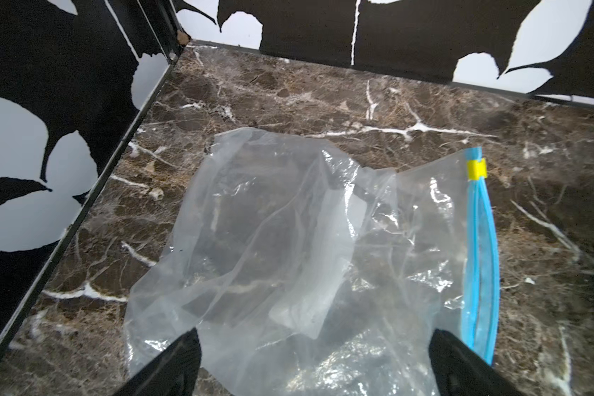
- Measure the gap from the fingertips to the bag at (380, 278).
- ~6.1 in
